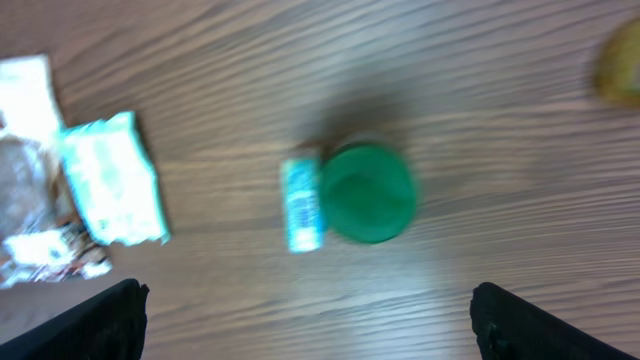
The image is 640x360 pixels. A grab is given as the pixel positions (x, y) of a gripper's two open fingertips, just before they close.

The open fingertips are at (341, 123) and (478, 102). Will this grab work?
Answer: No

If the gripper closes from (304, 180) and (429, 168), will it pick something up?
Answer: Yes

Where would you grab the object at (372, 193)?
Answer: [[308, 180], [428, 186]]

